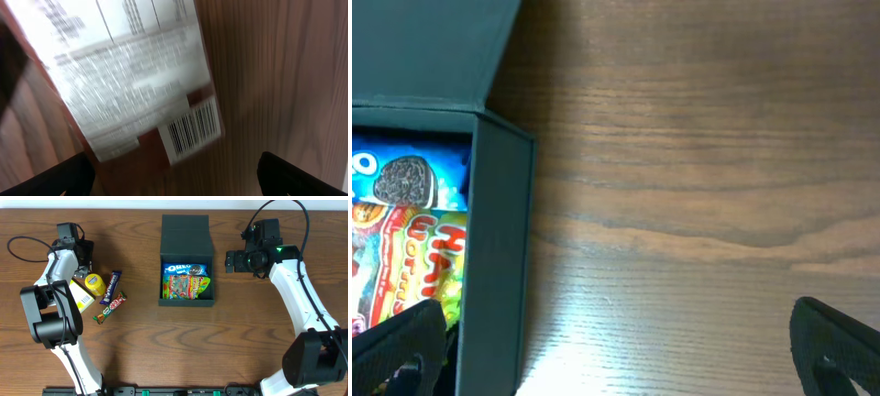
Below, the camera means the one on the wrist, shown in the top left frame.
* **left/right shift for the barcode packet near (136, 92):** Left 1.6 cm.
